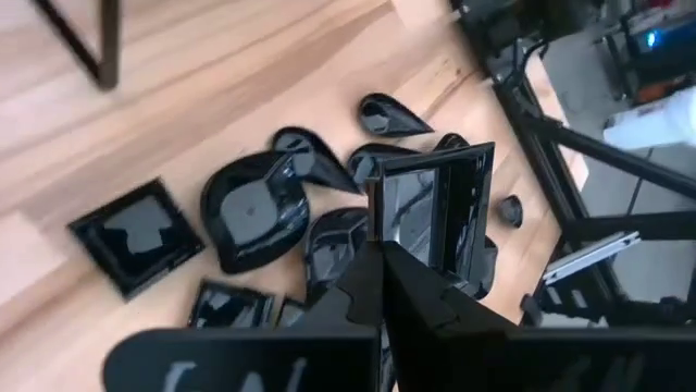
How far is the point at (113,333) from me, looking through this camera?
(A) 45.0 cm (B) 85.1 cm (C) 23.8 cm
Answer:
(C) 23.8 cm
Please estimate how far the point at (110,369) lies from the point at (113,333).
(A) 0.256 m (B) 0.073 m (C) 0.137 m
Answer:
(A) 0.256 m
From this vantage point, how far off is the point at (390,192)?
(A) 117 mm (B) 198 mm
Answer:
(A) 117 mm
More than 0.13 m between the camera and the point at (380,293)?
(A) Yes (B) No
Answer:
(B) No
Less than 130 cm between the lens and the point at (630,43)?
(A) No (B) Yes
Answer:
(A) No
